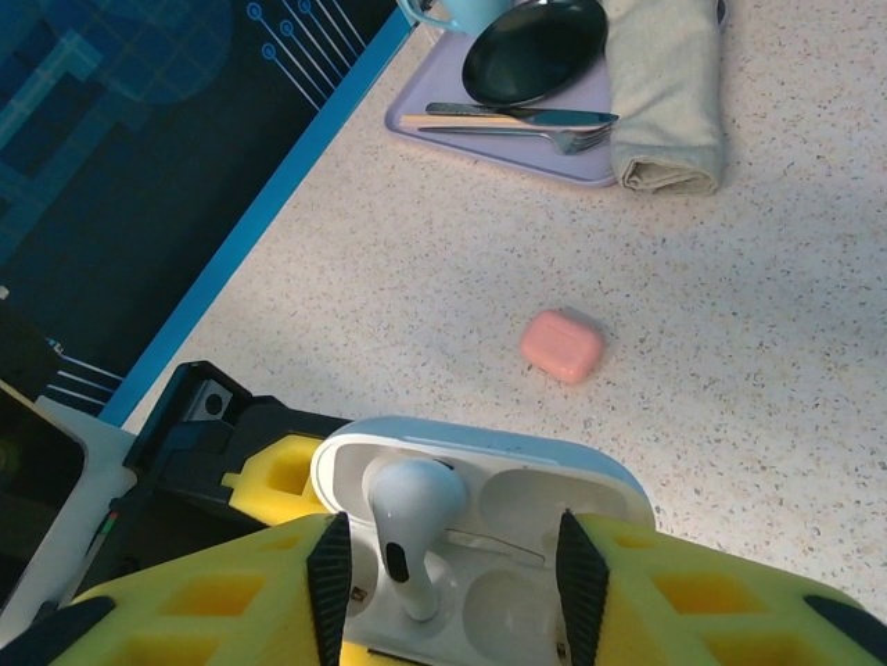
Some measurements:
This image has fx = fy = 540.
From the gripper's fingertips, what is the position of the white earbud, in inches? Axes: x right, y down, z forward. [-0.3, -0.1, -0.1]
